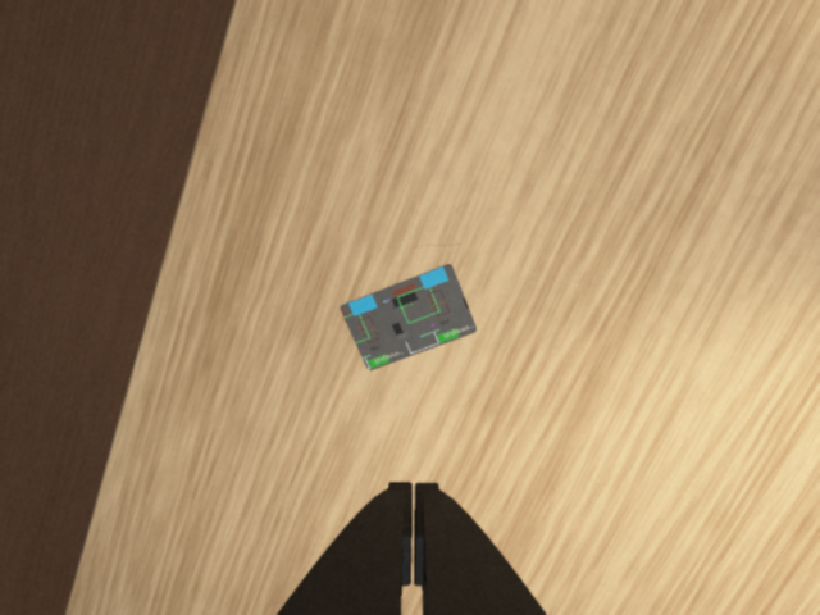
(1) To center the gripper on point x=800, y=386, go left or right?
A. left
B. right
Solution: B
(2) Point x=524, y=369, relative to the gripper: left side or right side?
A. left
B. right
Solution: B
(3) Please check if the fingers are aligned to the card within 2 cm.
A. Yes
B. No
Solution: A
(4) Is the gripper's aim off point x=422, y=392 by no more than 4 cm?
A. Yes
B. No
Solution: B
